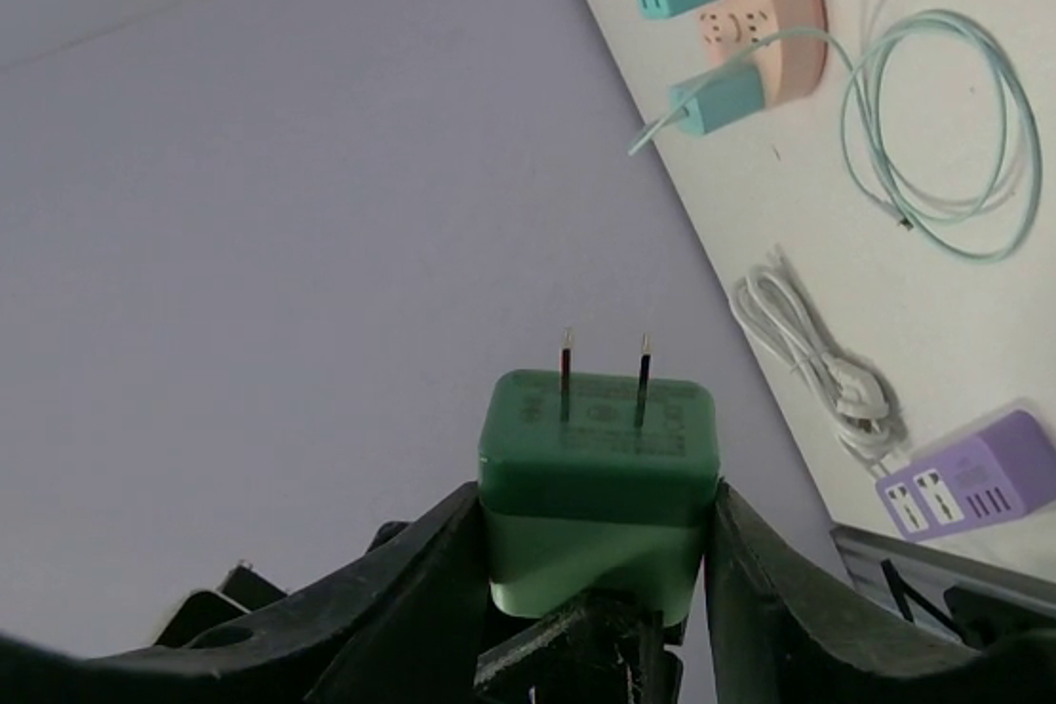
Question: Which 3D move takes the teal plug block near (733,96) to the dark green plug block near (598,501), stated as camera left/right, up/down and forward/back distances? Measure in centimetres. Use signs: + is right and down and forward.
Answer: -7, 19, -30

Question: Is the 7 centimetres finger gap too small to fit the dark green plug block near (598,501)? (yes/no)
Answer: no

